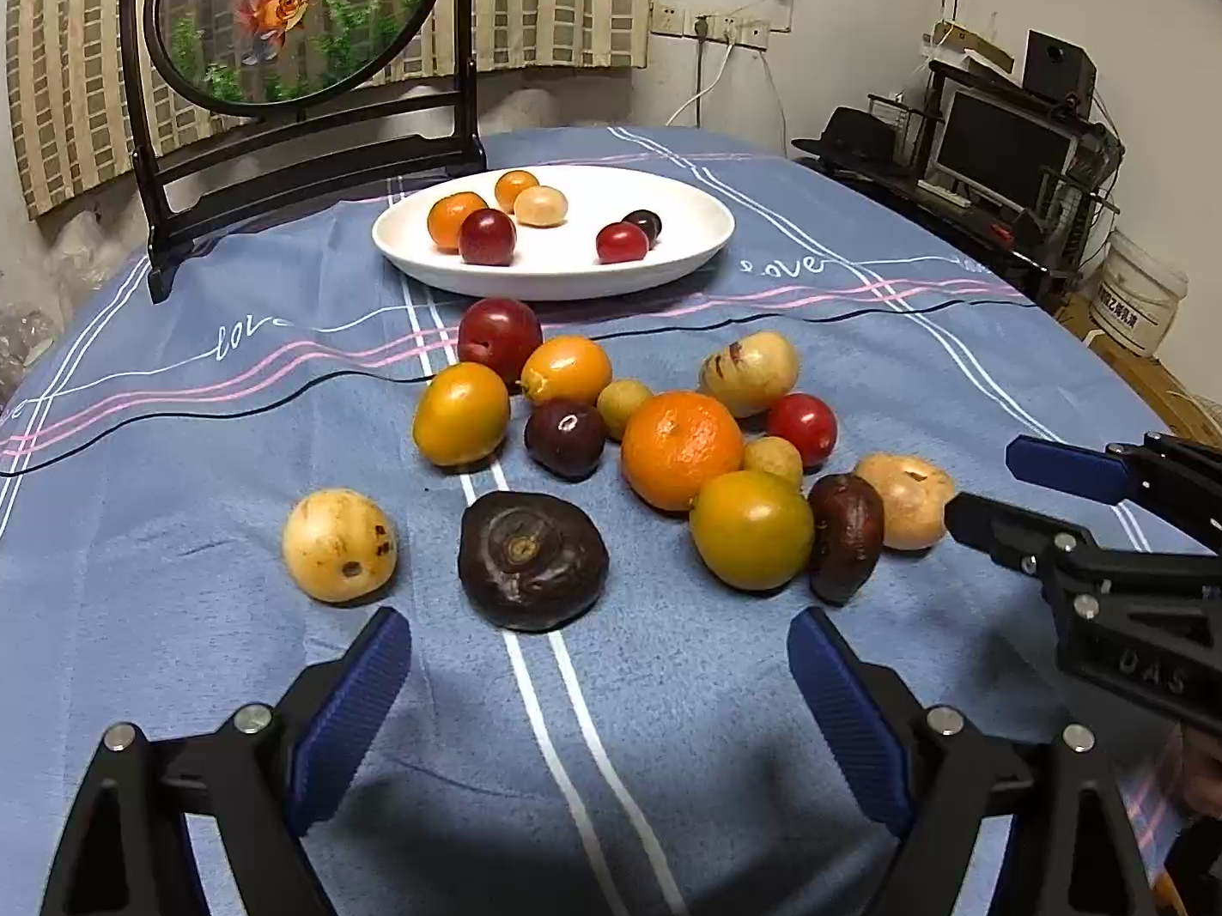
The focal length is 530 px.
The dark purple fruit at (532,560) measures 2 in across.
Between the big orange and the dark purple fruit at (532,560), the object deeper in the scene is the big orange.
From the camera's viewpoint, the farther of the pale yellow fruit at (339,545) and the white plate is the white plate.
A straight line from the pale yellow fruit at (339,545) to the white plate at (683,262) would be 9 in long.
